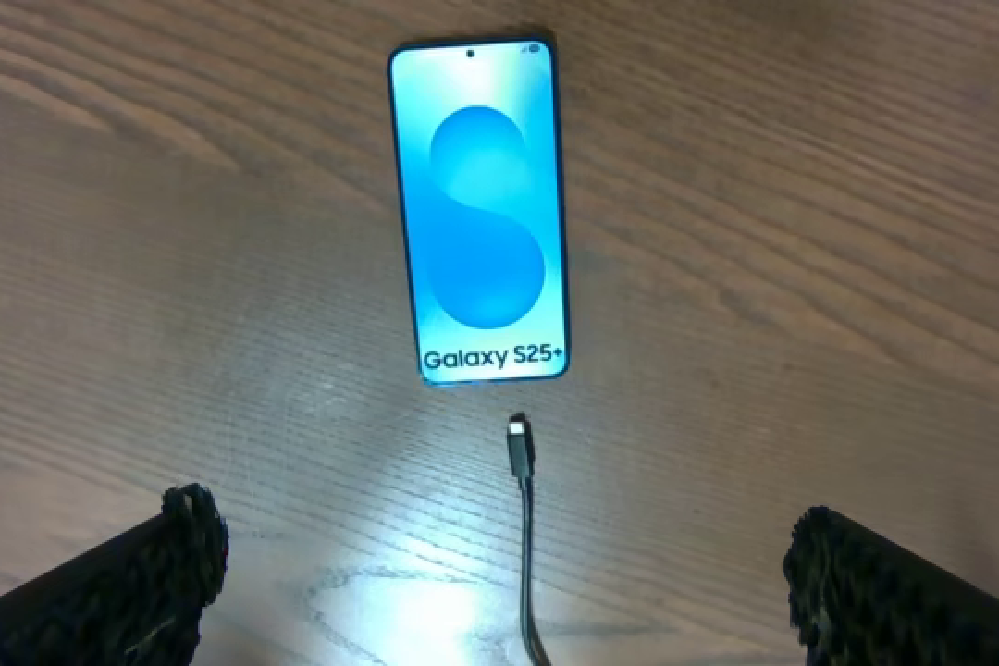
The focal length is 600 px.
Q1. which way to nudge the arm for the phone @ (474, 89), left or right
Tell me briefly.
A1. Horizontally, the phone @ (474, 89) is offset from the gripper to the left.

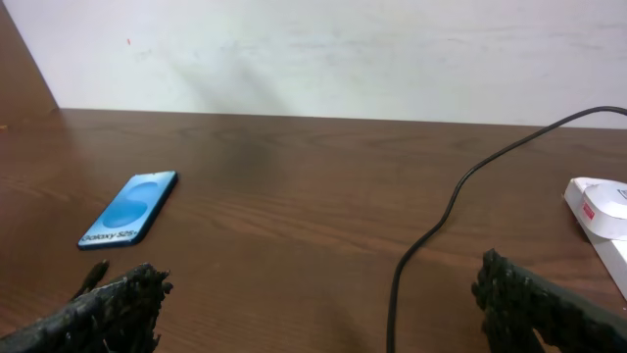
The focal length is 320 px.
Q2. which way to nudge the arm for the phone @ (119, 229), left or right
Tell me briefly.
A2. Horizontally, the phone @ (119, 229) is offset from the gripper to the left.

